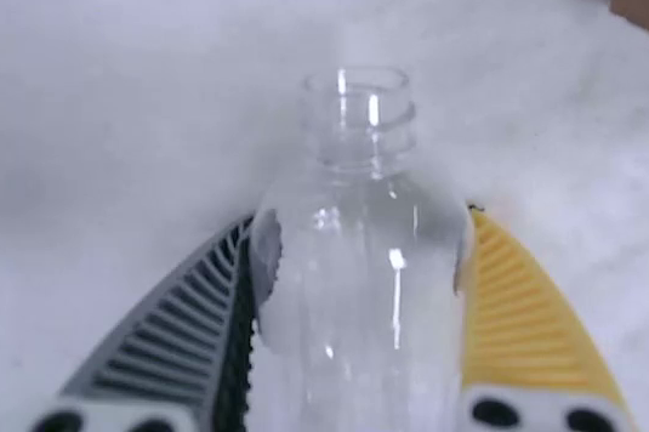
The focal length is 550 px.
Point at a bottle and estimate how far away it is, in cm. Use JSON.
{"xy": [362, 237], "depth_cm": 12.9}
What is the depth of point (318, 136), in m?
0.127
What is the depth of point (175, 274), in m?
0.116
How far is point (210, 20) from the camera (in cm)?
10.8
